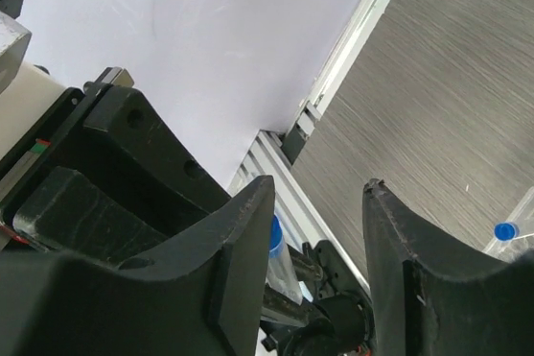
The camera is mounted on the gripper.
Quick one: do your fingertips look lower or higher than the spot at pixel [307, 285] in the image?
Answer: higher
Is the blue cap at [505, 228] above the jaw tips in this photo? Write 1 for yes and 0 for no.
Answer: 0
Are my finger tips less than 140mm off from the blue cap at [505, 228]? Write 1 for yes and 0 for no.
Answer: 0
